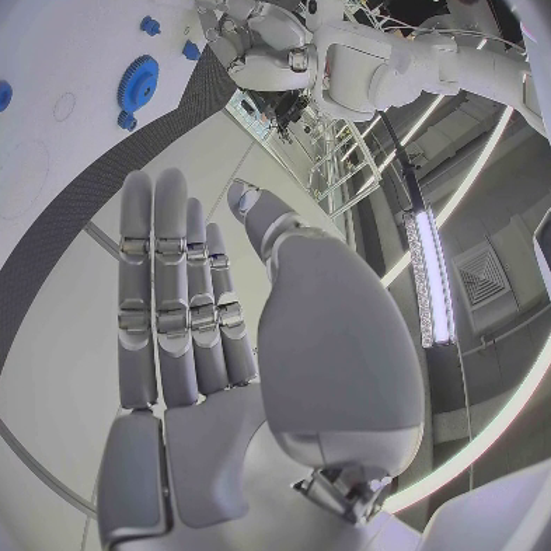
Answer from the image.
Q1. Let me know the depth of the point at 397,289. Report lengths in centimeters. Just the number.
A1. 221.4

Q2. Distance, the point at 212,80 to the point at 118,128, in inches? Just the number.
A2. 11.1

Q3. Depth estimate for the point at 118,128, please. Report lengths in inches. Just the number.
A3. 6.0

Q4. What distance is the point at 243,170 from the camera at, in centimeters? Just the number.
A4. 117.5

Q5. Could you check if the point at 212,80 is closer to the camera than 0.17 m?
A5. no

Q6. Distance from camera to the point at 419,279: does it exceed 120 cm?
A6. no

